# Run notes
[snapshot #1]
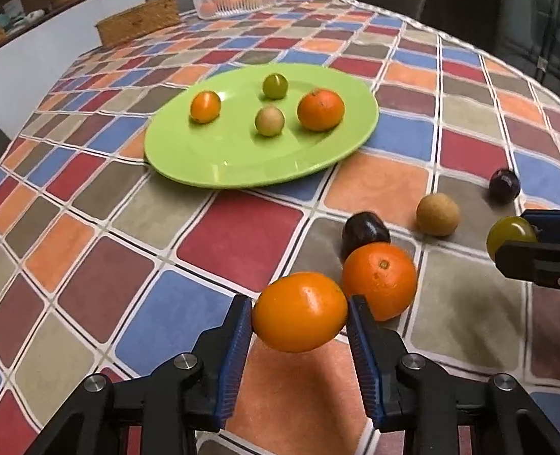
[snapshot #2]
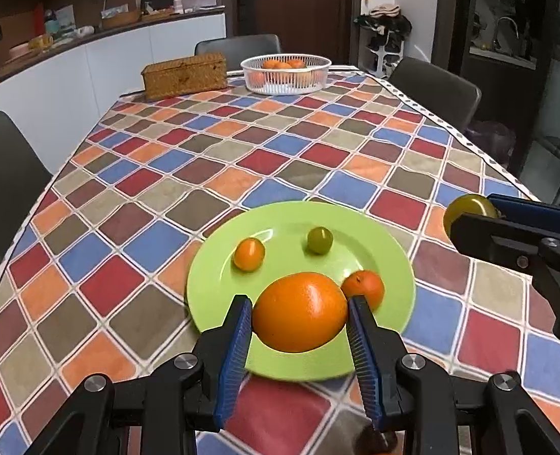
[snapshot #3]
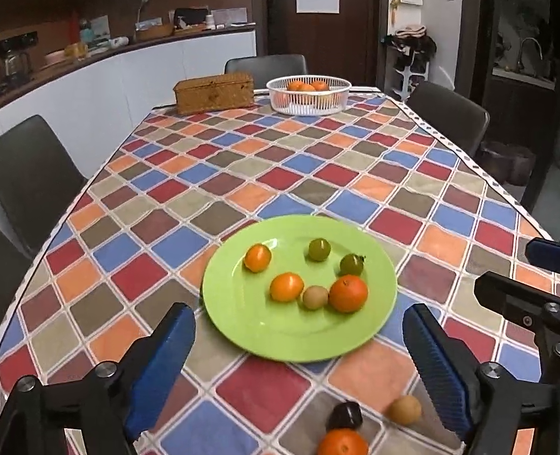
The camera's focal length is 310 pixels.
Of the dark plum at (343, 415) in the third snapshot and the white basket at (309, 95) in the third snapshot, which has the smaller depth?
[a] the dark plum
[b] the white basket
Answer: [a] the dark plum
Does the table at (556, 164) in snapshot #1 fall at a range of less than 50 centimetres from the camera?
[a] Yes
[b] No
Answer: [a] Yes
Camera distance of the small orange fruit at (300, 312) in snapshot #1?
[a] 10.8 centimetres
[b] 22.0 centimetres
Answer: [a] 10.8 centimetres
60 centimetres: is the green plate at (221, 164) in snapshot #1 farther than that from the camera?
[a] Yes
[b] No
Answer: [b] No
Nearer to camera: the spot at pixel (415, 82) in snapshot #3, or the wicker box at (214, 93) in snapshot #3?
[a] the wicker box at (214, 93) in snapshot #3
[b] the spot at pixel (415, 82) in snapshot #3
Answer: [a] the wicker box at (214, 93) in snapshot #3
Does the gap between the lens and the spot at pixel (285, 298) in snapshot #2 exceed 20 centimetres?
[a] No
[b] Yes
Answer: [a] No
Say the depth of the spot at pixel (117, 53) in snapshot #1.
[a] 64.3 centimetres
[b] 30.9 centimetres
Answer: [a] 64.3 centimetres
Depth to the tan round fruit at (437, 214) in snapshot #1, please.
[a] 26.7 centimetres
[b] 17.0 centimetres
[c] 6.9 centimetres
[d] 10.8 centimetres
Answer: [b] 17.0 centimetres
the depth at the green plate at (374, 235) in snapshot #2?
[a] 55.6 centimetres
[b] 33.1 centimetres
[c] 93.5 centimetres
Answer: [b] 33.1 centimetres
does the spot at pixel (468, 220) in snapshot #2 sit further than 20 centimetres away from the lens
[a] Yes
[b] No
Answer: [b] No
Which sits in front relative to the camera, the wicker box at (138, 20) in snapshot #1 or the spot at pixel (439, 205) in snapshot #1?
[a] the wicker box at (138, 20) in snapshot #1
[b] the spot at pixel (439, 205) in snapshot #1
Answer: [b] the spot at pixel (439, 205) in snapshot #1
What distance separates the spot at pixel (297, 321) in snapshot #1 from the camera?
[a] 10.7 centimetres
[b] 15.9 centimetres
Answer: [a] 10.7 centimetres
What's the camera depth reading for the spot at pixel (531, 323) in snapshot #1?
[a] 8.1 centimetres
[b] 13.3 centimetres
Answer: [b] 13.3 centimetres
